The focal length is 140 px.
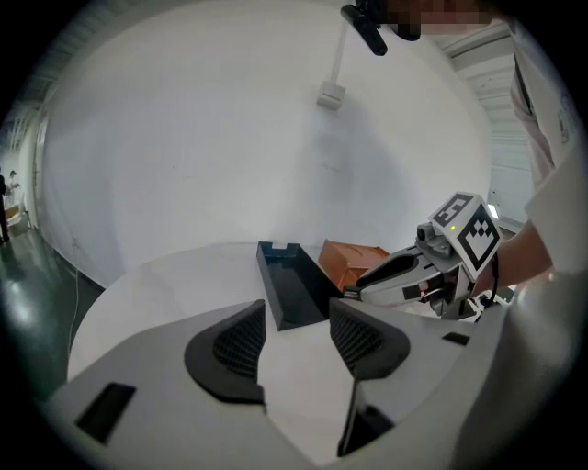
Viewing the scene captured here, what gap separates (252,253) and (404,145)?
0.78 m

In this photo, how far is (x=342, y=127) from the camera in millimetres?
426

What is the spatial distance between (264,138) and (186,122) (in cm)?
30.9

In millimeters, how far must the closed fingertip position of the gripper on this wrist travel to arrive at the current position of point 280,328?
125

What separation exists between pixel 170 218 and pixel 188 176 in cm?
19.0

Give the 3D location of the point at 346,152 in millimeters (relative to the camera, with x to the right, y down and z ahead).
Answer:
(191, -305, 461)

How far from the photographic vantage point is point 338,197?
0.52 metres

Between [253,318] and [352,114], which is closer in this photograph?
[253,318]

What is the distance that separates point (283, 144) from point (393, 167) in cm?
47.6

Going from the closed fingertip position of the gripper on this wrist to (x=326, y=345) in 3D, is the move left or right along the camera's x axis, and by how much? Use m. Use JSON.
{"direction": "right", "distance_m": 0.040}

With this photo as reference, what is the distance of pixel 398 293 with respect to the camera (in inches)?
5.13

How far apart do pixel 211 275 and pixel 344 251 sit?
348mm

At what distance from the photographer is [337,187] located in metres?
0.50

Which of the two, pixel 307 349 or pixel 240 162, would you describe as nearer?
pixel 307 349

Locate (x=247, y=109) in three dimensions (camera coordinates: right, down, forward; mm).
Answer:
(-167, -429, 368)

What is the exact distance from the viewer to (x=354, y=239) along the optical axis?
584mm

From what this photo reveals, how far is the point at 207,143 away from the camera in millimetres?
388

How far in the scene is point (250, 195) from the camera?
1.542 ft

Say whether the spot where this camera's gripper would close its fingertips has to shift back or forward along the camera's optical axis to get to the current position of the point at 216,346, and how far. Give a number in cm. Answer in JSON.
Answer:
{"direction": "back", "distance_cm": 5.7}

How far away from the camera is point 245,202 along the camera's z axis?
476mm

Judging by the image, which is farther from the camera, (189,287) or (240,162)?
(240,162)

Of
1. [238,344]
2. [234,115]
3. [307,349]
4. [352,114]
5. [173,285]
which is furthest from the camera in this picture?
[352,114]

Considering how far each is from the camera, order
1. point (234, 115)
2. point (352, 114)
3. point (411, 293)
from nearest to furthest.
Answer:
point (411, 293) < point (234, 115) < point (352, 114)

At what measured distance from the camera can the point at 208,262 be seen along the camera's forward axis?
31.0cm

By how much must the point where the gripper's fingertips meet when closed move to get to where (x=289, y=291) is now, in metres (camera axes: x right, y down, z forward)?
(-0.021, 0.074, 0.182)

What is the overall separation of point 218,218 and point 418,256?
573 mm

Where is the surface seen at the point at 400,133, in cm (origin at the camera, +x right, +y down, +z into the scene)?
(46.3, -44.7, 44.9)
